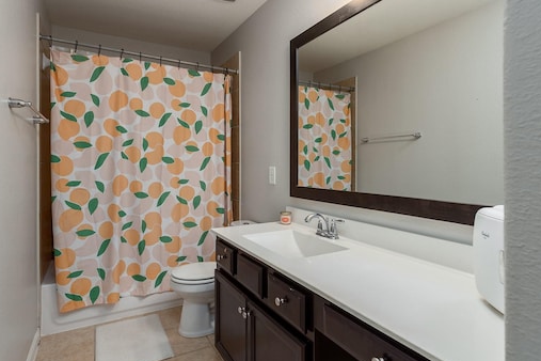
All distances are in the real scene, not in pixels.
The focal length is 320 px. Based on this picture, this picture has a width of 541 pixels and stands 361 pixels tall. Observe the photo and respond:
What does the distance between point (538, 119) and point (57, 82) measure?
2685mm

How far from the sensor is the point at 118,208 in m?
2.43

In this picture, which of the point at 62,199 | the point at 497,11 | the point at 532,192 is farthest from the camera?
the point at 62,199

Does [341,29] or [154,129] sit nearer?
[341,29]

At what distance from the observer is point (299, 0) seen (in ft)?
6.62

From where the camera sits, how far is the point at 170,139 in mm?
2616

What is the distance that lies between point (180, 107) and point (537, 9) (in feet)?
8.49

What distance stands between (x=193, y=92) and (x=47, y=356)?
6.89ft

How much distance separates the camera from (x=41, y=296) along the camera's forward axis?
7.27 feet

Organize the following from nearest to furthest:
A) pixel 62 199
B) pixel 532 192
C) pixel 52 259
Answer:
pixel 532 192 → pixel 62 199 → pixel 52 259

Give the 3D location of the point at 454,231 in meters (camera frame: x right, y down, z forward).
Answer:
(0.69, 0.19, 1.22)

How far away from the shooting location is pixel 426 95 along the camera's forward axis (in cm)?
129

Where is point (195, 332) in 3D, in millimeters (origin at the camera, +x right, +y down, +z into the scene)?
(-513, 1037, 2221)

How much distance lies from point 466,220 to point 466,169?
7.1 inches

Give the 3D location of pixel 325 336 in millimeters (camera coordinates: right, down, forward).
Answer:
(179, 504, 1060)

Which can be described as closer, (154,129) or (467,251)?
(467,251)

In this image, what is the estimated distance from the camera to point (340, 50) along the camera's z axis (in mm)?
1714

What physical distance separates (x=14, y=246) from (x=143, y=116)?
131 centimetres

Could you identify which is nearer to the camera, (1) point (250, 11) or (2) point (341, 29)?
(2) point (341, 29)

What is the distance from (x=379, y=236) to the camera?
58.5 inches

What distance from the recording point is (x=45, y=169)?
237 cm

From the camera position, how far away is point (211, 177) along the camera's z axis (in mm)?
2806

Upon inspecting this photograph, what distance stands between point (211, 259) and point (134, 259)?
63 centimetres
